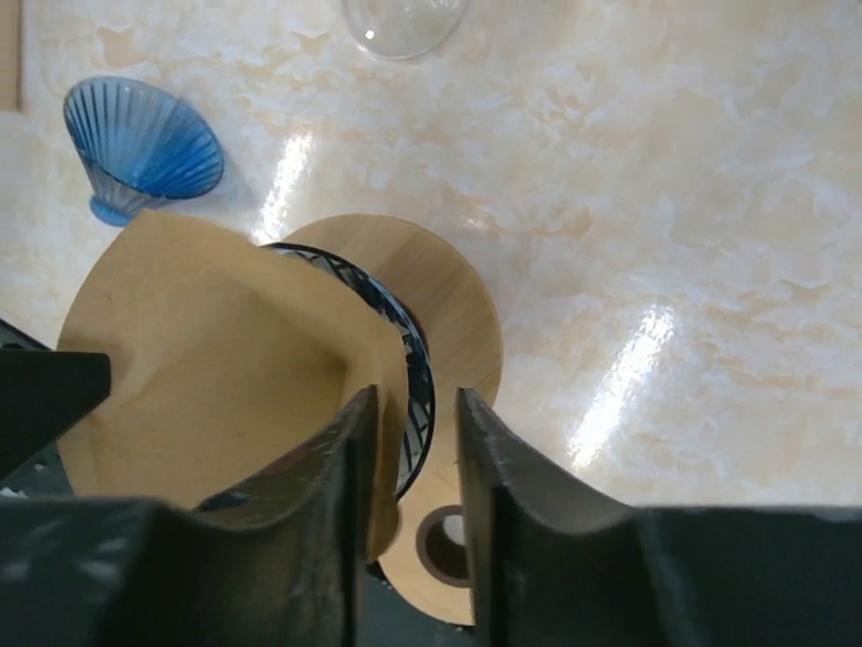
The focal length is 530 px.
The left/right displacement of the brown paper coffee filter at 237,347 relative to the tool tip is 2 inches left.
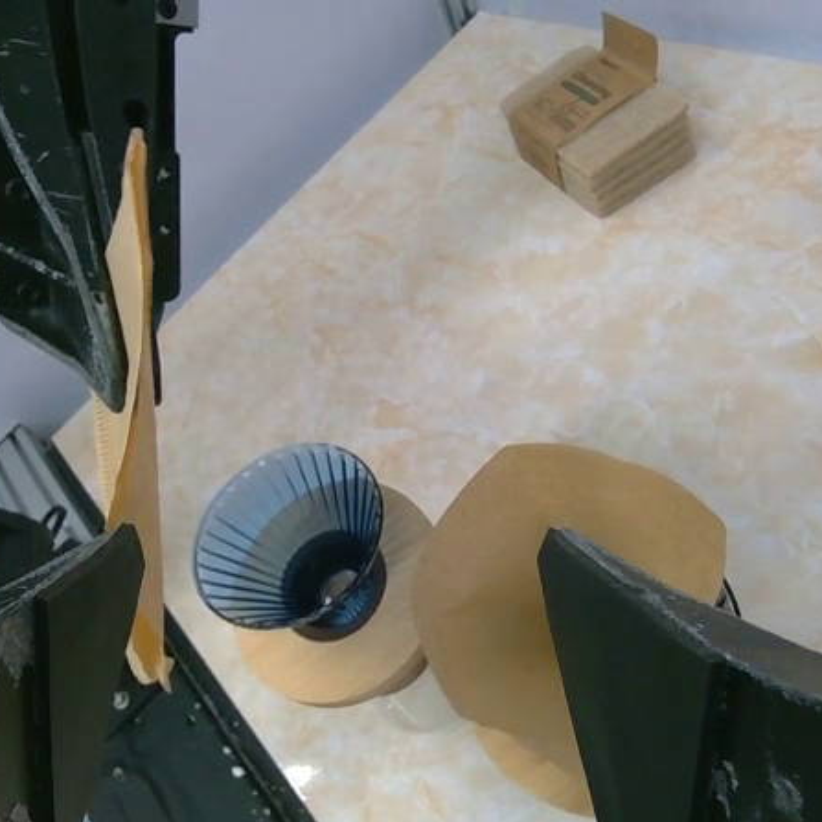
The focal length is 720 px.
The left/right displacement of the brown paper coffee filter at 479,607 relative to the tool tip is 2 inches right.
